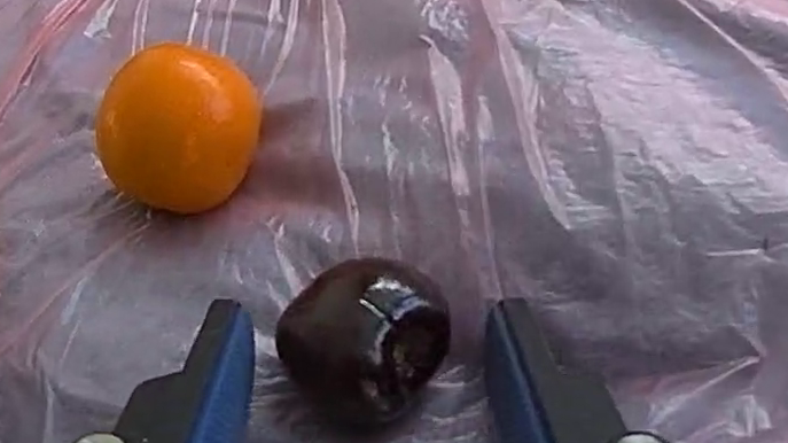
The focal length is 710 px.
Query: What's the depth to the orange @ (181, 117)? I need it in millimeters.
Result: 143
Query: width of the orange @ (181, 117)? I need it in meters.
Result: 0.036
